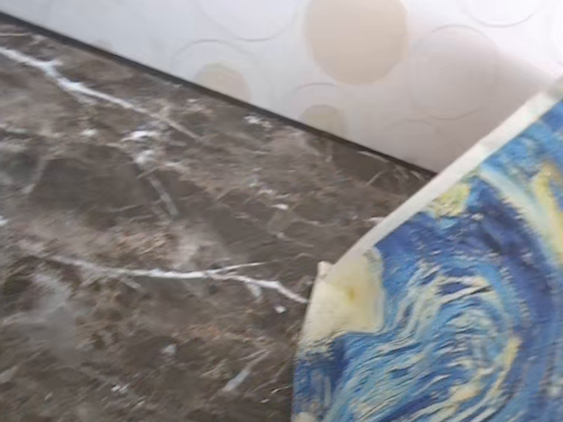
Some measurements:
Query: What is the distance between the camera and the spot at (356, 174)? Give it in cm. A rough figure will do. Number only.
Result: 53
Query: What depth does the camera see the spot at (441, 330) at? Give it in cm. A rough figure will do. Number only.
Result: 27
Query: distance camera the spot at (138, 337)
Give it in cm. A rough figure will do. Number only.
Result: 36
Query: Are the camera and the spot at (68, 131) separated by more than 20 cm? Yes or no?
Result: yes
